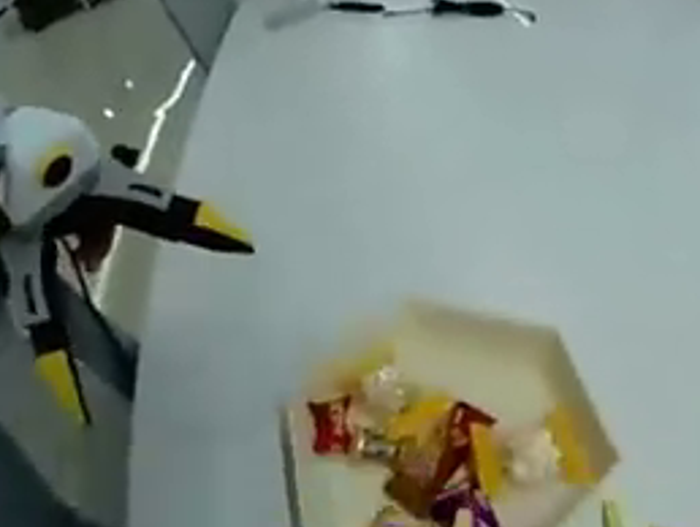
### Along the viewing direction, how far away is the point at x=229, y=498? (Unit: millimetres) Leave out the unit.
372

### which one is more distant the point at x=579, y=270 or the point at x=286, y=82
point at x=286, y=82

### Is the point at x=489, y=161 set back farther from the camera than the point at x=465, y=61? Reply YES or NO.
NO.

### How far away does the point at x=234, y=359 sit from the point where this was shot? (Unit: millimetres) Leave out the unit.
463

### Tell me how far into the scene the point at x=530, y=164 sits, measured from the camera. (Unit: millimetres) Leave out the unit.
616

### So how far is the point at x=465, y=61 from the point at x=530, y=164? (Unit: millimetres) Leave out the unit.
319

